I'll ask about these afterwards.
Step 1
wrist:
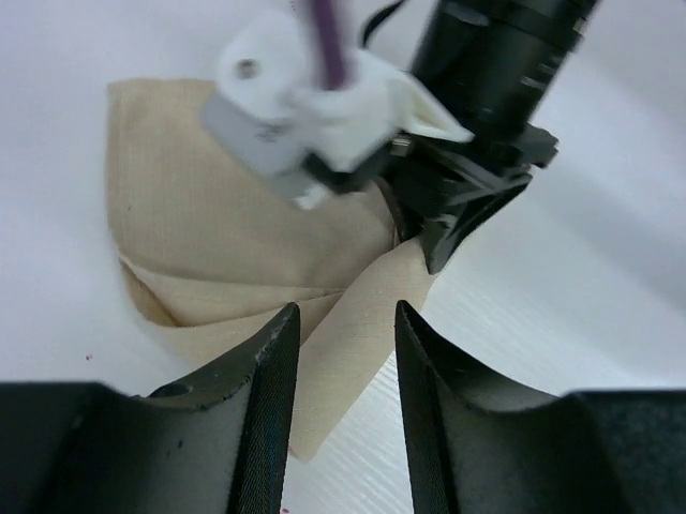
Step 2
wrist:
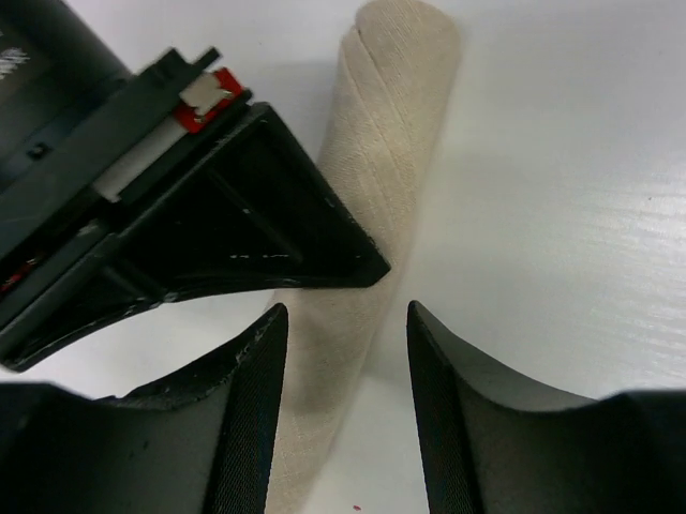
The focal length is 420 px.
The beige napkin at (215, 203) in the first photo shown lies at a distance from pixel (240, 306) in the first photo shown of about 0.069 m.
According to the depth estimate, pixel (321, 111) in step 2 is 0.206 m from the camera.
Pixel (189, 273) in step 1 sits 0.254 m from the camera.
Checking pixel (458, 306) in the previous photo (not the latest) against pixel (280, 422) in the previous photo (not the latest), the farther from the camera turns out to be pixel (458, 306) in the previous photo (not the latest).
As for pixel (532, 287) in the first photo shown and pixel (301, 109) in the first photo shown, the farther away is pixel (532, 287) in the first photo shown.
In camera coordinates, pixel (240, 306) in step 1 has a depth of 0.254 m.
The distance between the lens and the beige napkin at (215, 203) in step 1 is 0.269 m.
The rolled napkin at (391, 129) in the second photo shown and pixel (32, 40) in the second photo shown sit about 0.112 m from each other.
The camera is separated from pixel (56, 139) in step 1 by 0.265 m.
